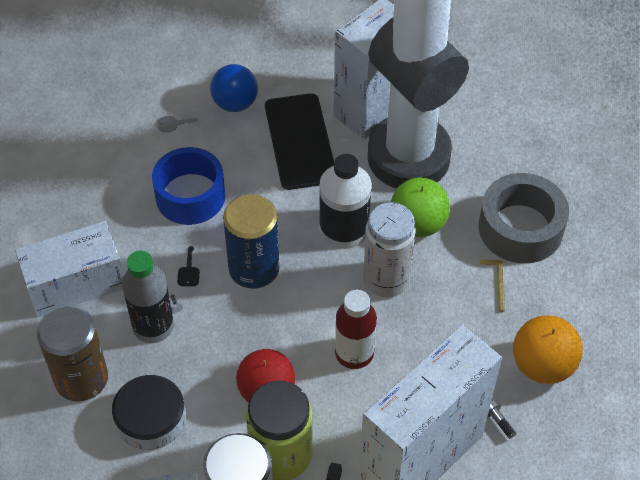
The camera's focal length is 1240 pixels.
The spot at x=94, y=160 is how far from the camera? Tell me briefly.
Depth: 5.6 ft.
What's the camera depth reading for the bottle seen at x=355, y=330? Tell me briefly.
Looks like 4.8 ft.
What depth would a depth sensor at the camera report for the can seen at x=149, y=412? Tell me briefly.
4.8 ft from the camera.
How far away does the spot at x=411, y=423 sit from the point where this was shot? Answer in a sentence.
I'd estimate 4.2 ft.
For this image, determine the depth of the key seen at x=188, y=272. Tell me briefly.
Roughly 5.3 ft.
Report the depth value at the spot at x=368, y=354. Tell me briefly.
Roughly 4.9 ft.
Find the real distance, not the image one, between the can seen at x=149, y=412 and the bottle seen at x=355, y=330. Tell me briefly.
Close to 0.9 ft.
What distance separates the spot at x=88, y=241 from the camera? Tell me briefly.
Around 5.1 ft.
